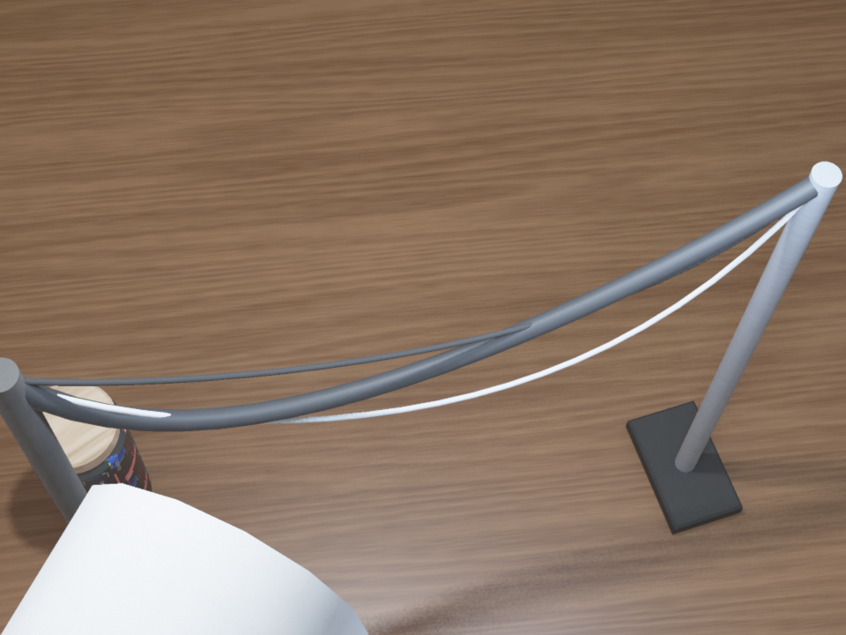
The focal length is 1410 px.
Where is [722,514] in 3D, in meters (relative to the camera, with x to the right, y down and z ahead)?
(0.223, 0.147, 1.047)

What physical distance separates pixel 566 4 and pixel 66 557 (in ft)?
3.172

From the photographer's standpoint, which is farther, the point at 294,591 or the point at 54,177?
the point at 54,177

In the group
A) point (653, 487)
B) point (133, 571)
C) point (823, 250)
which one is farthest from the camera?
point (823, 250)

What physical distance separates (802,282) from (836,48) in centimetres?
25.0

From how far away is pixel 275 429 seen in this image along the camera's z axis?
3.564 feet

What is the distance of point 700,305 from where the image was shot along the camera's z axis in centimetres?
114.4

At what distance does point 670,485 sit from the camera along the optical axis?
1055 mm

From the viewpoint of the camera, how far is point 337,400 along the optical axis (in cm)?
75.0

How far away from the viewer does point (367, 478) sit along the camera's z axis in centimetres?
106.9

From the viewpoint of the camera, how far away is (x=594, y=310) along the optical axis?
753 millimetres

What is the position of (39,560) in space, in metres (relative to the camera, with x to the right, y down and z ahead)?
(-0.282, 0.179, 1.035)

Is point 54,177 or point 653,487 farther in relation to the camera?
point 54,177

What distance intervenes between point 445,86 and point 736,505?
17.63 inches

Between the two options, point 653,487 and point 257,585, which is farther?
point 653,487

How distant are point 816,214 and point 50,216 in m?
0.677

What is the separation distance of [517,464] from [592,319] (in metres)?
0.141

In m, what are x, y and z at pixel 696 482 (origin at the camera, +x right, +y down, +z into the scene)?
(0.205, 0.124, 1.056)

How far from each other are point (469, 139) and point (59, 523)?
467 mm

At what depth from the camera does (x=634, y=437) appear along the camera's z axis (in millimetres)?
1075

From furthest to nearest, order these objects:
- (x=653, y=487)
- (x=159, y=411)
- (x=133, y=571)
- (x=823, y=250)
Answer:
1. (x=823, y=250)
2. (x=653, y=487)
3. (x=159, y=411)
4. (x=133, y=571)

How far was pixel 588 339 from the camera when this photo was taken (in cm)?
112.7

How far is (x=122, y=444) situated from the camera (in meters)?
0.949
